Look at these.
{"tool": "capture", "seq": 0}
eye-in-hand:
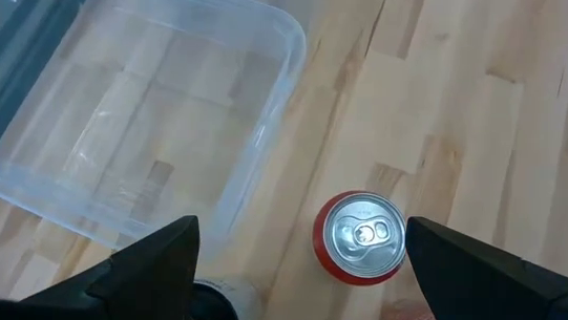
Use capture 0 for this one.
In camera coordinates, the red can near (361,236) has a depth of twenty-two centimetres.
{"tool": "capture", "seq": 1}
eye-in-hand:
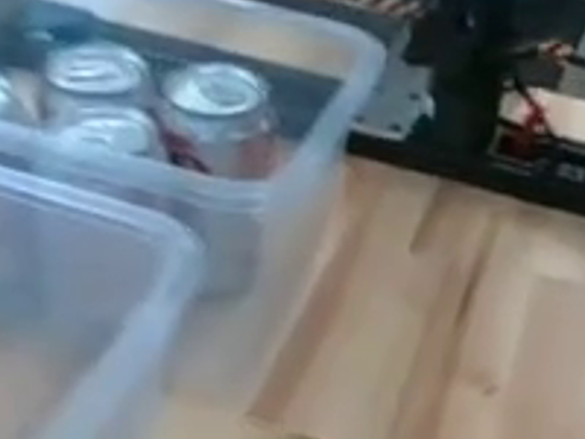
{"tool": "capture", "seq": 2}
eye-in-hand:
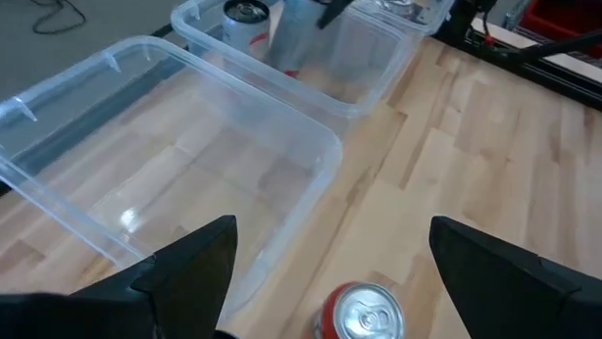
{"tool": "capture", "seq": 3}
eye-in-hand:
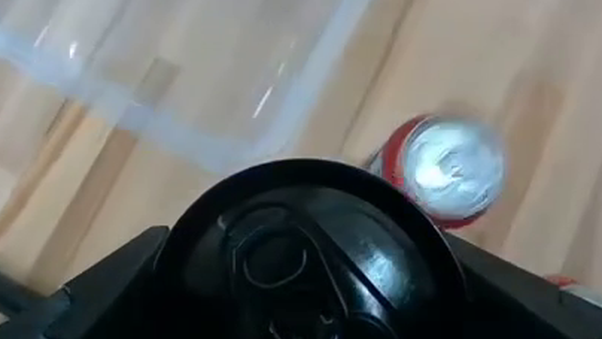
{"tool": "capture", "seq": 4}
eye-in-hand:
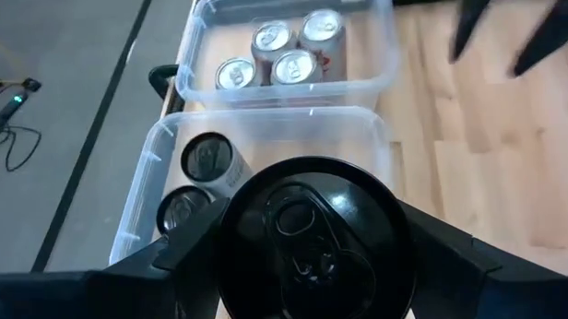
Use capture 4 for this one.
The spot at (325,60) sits forty centimetres from the camera.
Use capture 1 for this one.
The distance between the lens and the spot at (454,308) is fifty-nine centimetres.
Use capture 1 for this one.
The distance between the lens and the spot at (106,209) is thirty-nine centimetres.
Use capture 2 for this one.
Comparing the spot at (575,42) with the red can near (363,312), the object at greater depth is the spot at (575,42).
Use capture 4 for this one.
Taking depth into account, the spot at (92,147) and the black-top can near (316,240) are two hundred one centimetres apart.
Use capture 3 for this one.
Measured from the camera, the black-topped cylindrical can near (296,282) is eight centimetres away.
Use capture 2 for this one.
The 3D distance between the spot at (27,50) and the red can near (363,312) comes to two hundred twenty-nine centimetres.
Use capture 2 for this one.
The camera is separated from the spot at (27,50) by one hundred seventy-five centimetres.
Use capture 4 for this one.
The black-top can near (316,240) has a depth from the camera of eight centimetres.
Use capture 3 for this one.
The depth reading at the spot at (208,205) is eight centimetres.
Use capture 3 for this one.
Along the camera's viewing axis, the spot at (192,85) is thirty-eight centimetres out.
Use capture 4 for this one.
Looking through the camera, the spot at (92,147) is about one hundred seventy-four centimetres away.
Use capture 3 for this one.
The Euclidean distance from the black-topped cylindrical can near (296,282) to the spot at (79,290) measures three centimetres.
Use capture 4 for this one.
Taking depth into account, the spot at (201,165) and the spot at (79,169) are one hundred seventy-seven centimetres apart.
